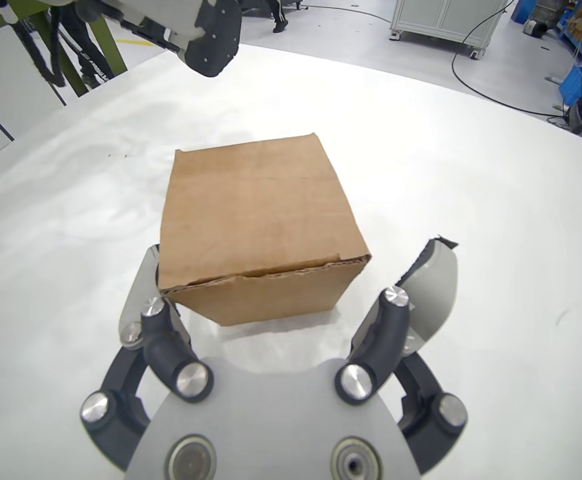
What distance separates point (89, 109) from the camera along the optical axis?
0.319 m

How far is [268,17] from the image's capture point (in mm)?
2888

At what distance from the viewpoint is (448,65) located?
5.982 ft

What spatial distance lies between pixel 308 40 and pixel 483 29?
68.05 inches

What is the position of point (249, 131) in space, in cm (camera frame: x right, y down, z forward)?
(-3.5, -13.0, 26.7)

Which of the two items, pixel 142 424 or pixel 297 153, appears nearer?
pixel 142 424

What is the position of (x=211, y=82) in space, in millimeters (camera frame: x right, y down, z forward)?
(-106, -248, 338)

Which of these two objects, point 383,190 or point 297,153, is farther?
point 383,190

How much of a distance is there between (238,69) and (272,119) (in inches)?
6.46

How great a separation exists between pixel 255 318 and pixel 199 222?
8.0 cm

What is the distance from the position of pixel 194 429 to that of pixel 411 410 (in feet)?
0.227

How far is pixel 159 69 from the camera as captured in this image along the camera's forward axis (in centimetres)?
37.5

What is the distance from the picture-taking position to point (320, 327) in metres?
0.154

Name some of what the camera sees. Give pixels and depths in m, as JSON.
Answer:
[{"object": "carton", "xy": [259, 218], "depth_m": 0.096}]

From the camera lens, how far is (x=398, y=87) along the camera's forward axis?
299 mm

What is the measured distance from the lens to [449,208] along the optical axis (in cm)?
19.5

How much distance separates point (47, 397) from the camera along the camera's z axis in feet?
0.455

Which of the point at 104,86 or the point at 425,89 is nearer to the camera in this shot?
the point at 425,89
